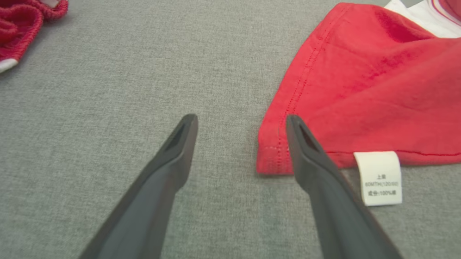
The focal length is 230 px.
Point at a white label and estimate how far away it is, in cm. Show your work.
Position in the image: (378, 177)
Edge pixels: (376, 151), (383, 205)
Span in the image = √((383 - 376)² + (205 - 151)²) = 54 px
Real span ≈ 3.1 cm
Distance from the camera = focal length · real span / span in the image = 230 · 3.1 / 54 = 13.2 cm
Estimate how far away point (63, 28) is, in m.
0.202
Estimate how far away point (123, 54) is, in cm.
18.5
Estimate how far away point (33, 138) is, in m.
0.136
